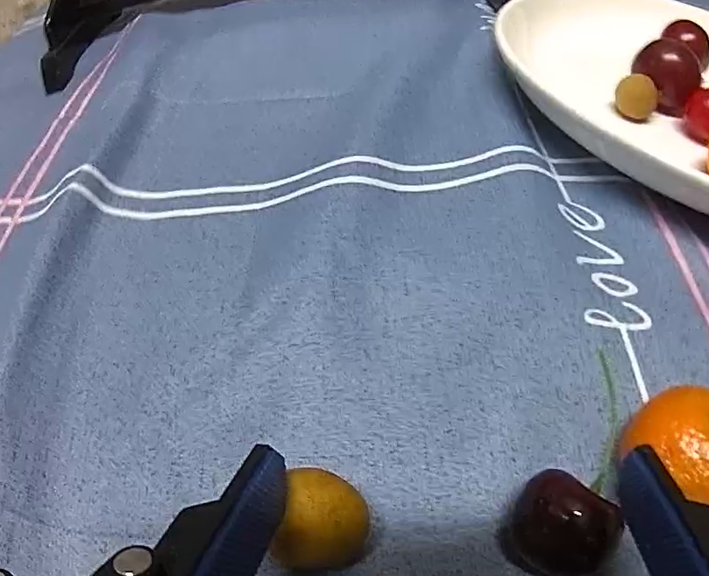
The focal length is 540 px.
Point 42,286 or point 144,405: which one is nearer the camera? Answer in a sentence.
It looks like point 144,405 is nearer.
point 703,357 or point 435,50 nearer to camera
Answer in a sentence.
Point 703,357 sits closer.
What is the depth value of point 369,499? Roughly is fine. Tell me briefly.
14 centimeters.
